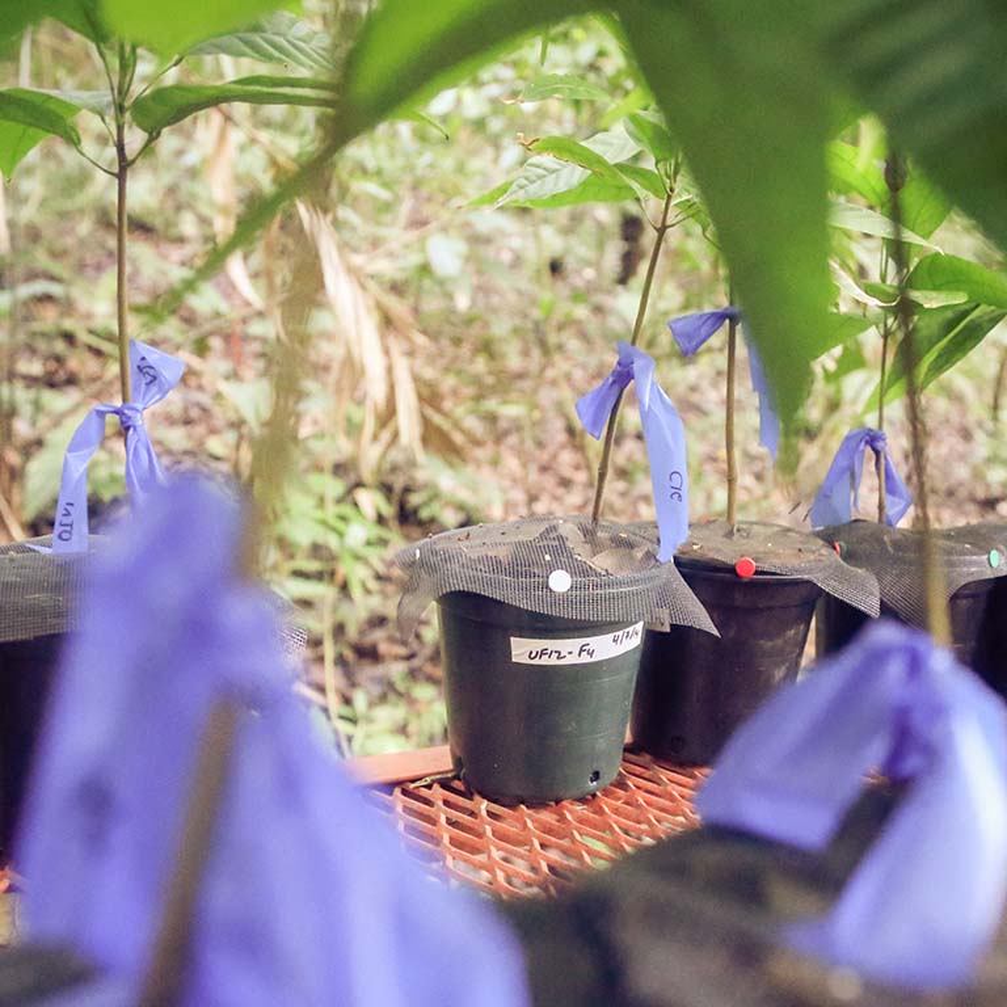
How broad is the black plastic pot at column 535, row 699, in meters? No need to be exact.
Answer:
I'd put it at 0.18 m.
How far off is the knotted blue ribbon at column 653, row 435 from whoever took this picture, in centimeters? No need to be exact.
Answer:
It's roughly 110 cm from the lens.
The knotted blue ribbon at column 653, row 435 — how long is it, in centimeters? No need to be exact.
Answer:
About 15 cm, I think.
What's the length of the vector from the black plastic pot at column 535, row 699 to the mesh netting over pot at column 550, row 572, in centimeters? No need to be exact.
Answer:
Around 10 cm, point to point.
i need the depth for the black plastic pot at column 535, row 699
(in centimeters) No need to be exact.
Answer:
Looks like 117 cm.
